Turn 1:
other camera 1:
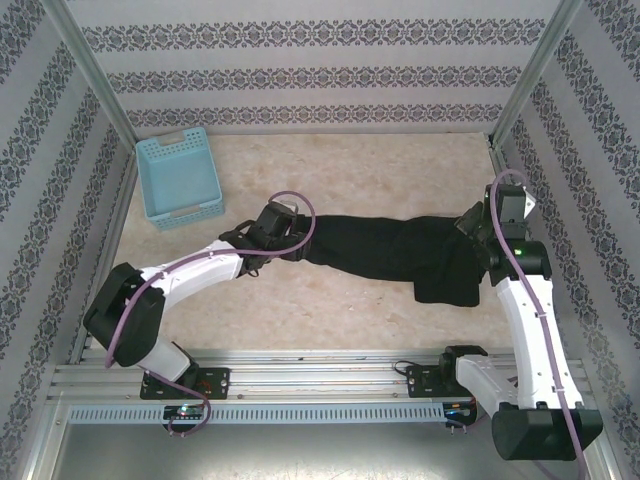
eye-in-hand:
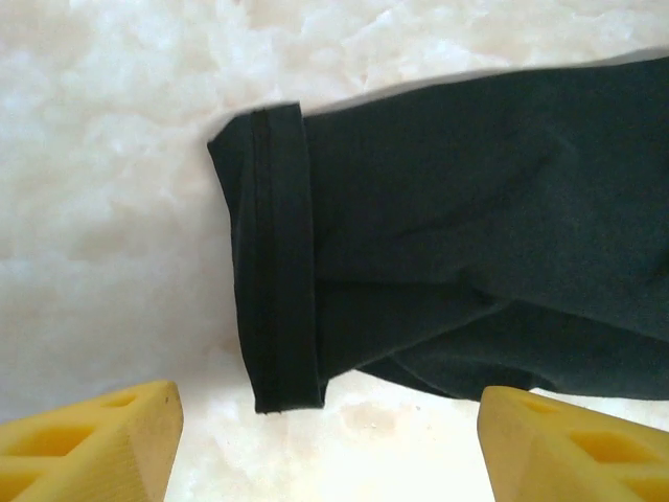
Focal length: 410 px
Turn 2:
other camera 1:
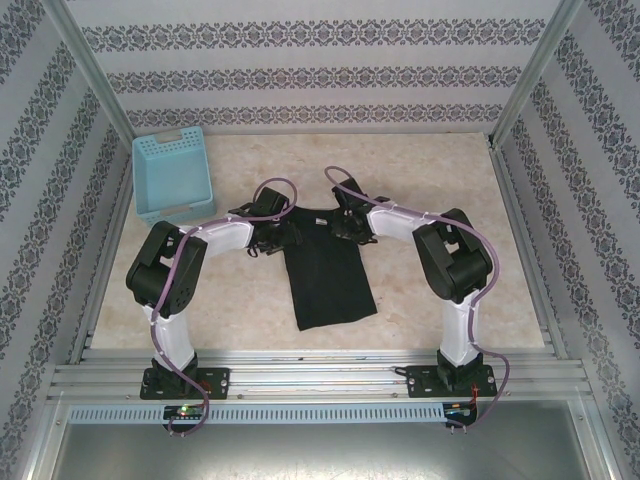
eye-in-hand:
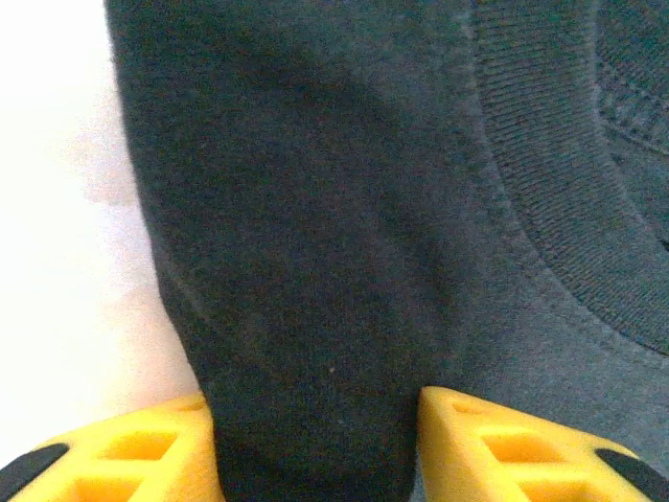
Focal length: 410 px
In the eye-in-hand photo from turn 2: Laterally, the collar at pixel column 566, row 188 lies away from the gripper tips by 5.9 cm to the right.
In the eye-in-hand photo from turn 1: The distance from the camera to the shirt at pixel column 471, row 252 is 19.1 cm.
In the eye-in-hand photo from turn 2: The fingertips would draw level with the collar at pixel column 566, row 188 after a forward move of 3.1 cm.
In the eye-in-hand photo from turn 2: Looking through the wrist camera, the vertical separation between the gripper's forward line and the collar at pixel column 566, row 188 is 4.2 cm up.
